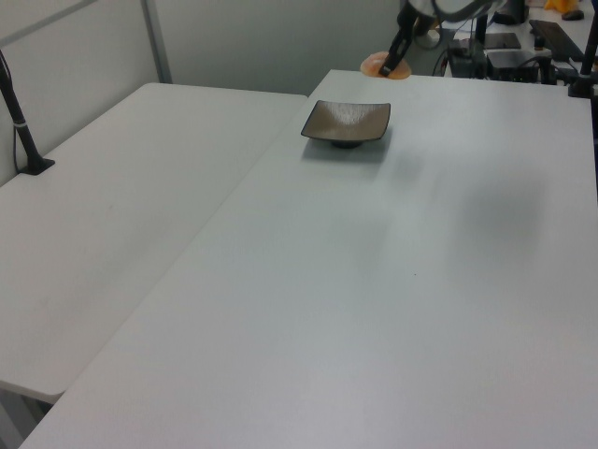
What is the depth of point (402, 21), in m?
1.218
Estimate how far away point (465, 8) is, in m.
1.027
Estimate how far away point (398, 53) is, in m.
1.230
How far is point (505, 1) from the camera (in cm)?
110.5
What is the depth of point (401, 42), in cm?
123.9
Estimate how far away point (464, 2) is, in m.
1.019
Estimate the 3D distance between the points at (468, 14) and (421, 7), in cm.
15.9
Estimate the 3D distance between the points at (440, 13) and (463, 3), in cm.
5.3
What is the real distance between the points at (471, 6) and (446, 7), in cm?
4.5
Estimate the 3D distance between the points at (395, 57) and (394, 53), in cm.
1.4
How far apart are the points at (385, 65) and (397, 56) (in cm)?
7.2
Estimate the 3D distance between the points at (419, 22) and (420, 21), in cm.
0.4
